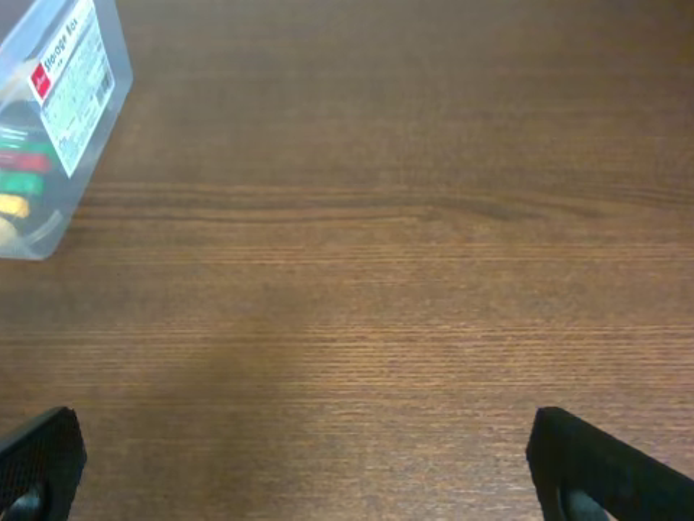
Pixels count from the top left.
> How far does the camera sit from pixel [15, 78] in centimetres?
17.5
> Does pixel [207, 293] fall at a range of less than 50cm from the camera?
Yes.
> From the camera, how far is pixel [208, 418] in centimetres?
19.6
